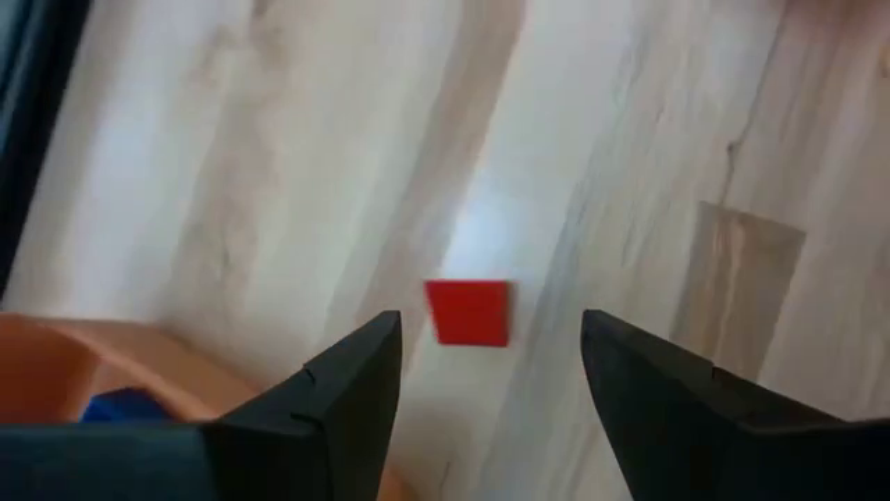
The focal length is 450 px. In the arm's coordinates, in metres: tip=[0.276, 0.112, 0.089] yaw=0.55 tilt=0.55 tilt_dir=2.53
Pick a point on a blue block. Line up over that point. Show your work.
Blue block: pixel (120, 408)
Where the gripper would land: (520, 329)
Error right in the picture ~ -0.163 m
Error up in the picture ~ -0.033 m
Picture right, in the arm's axes = (cos(yaw), sin(yaw)) = (cos(0.55), sin(0.55)) = (0.853, 0.523)
Picture up, in the arm's axes = (-sin(yaw), cos(yaw)) = (-0.523, 0.853)
Move = error right * picture right + error up * picture up = -0.163 * (0.853, 0.523) + (-0.033) * (-0.523, 0.853) = (-0.122, -0.113) m
Target = tip + move = (0.276, 0.112) + (-0.122, -0.113) = (0.154, -0.001) m
Length of the move = sqrt((-0.122)**2 + (-0.113)**2) = 0.166 m
Lined up before the move (within 0.02 m)? 0.166 >= 0.02, so no
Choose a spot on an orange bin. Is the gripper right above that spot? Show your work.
Orange bin: pixel (57, 369)
Where the gripper would land: (520, 329)
Error right in the picture ~ -0.206 m
Error up in the picture ~ -0.018 m
Picture right, in the arm's axes = (cos(yaw), sin(yaw)) = (cos(0.55), sin(0.55)) = (0.853, 0.523)
Picture up, in the arm's axes = (-sin(yaw), cos(yaw)) = (-0.523, 0.853)
Move = error right * picture right + error up * picture up = -0.206 * (0.853, 0.523) + (-0.018) * (-0.523, 0.853) = (-0.166, -0.123) m
Target = tip + move = (0.276, 0.112) + (-0.166, -0.123) = (0.110, -0.011) m
Length of the move = sqrt((-0.166)**2 + (-0.123)**2) = 0.207 m
Lined up (within 0.02 m)? 0.207 >= 0.02, so no
